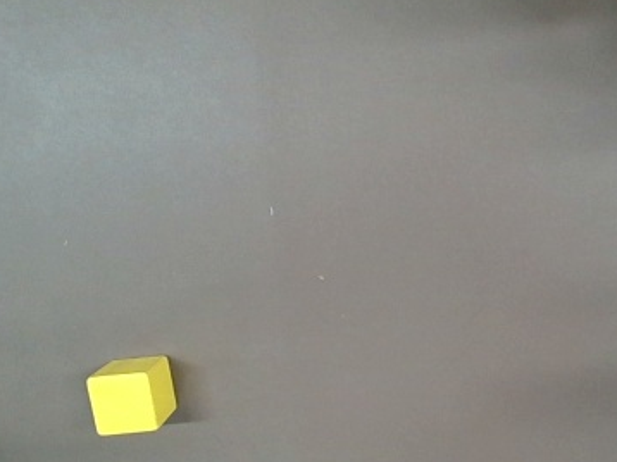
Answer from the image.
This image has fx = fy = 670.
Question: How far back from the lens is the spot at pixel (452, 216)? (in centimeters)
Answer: 53.5cm

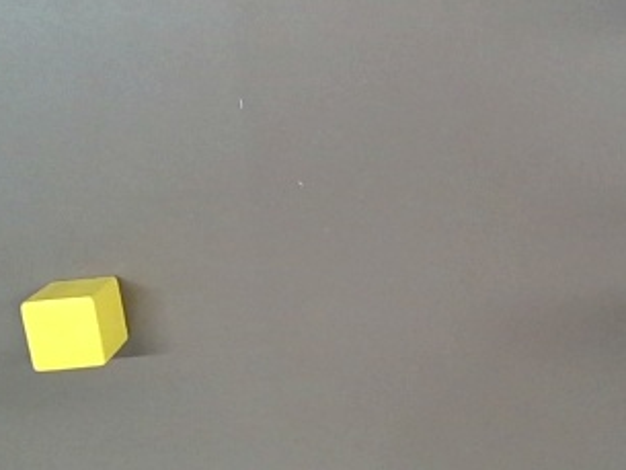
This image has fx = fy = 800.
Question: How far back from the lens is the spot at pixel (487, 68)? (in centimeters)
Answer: 52.3cm

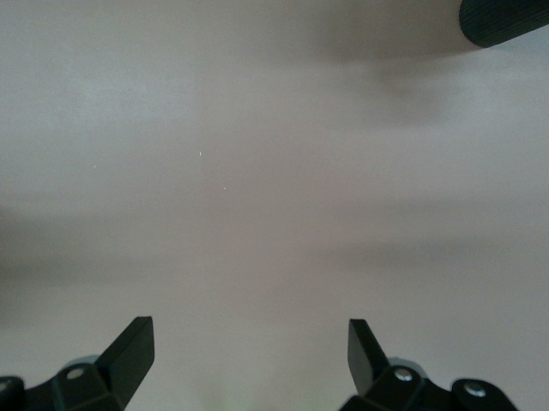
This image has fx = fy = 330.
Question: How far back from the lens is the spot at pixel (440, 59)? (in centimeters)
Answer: 50.5cm

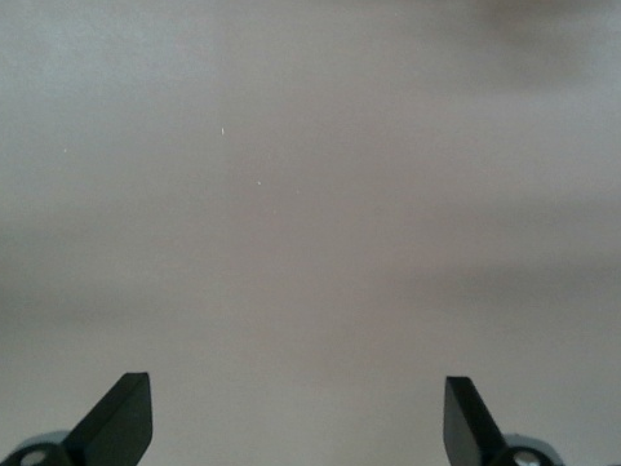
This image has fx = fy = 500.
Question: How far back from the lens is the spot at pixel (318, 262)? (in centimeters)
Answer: 56.9cm

